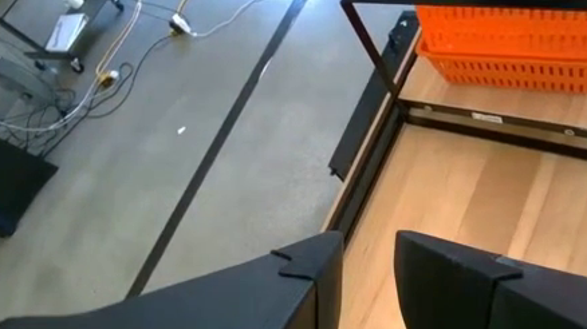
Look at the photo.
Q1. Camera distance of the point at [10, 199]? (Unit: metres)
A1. 2.282 m

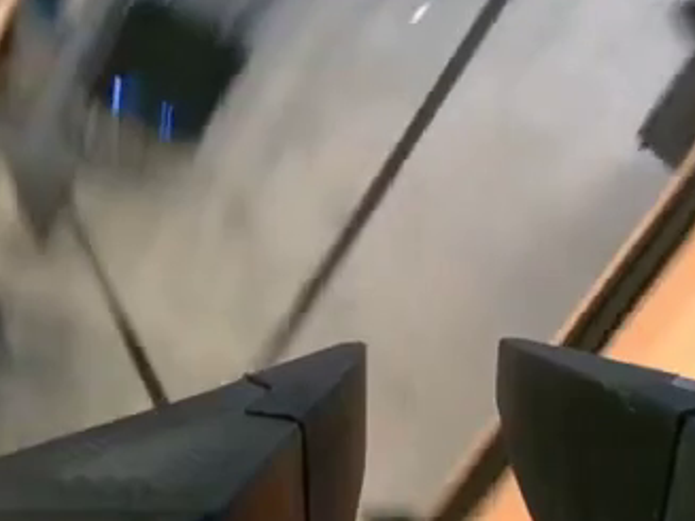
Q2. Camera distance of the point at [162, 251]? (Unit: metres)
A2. 2.574 m

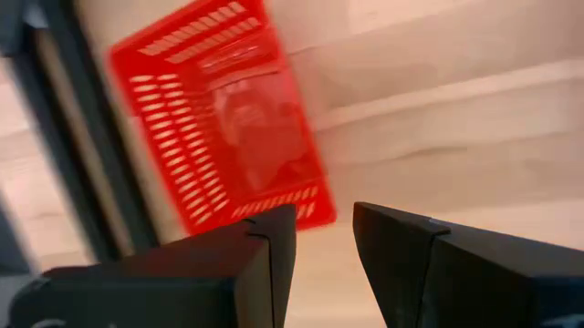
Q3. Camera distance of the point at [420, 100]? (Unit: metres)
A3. 0.222 m

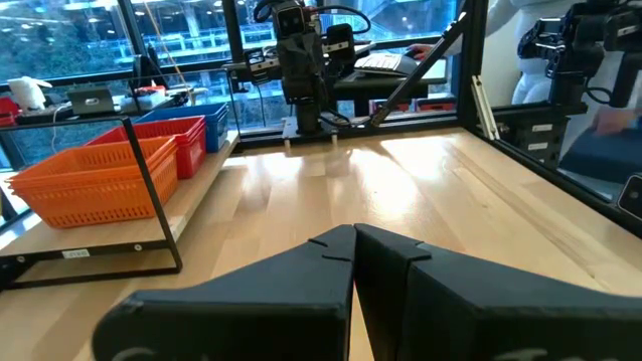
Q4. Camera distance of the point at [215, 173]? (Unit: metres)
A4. 0.550 m

